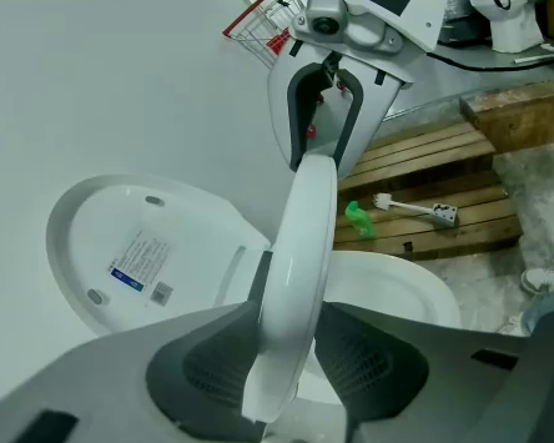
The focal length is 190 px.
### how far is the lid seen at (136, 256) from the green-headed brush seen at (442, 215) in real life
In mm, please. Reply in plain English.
Going straight from the green-headed brush seen at (442, 215) to the lid seen at (136, 256) covers 991 millimeters.

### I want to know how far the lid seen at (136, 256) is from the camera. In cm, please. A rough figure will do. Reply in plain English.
Relative to the camera, the lid seen at (136, 256) sits at a depth of 39 centimeters.

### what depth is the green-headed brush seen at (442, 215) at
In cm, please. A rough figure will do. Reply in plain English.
The green-headed brush seen at (442, 215) sits 58 centimeters from the camera.

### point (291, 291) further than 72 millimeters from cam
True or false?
True.

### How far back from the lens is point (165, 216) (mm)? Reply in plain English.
From the viewpoint of this photo, point (165, 216) is 456 millimeters away.

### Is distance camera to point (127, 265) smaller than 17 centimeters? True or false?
False.

